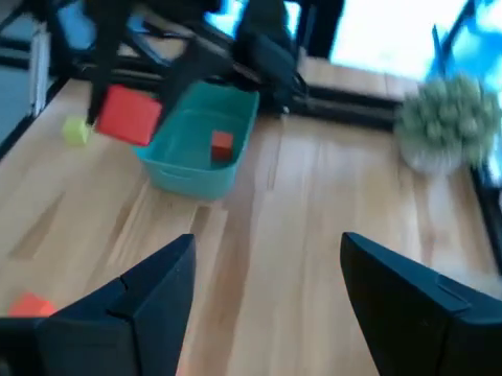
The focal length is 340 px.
Should the photographer's focus distance for the red block located at (130, 111) be set nearer or farther compared with that for the orange block located at (29, 307)?
[1] nearer [2] farther
[1]
Which side of the gripper, from the camera's view, would an incorrect description put the red block located at (130, 111) on, left or right?
[1] left [2] right
[2]
If the red block located at (130, 111) were nudged slightly leftward in the image, would it get farther sideways from the orange block located at (29, 307)?
[1] yes [2] no
[2]
Would it be a mistake to say the red block located at (130, 111) is farther from the camera than the orange block located at (29, 307)?
[1] no [2] yes
[2]
With a gradient filter shading the lower part of the frame, which of the red block located at (130, 111) or the orange block located at (29, 307) receives heavier shading?
[1] the red block [2] the orange block
[2]
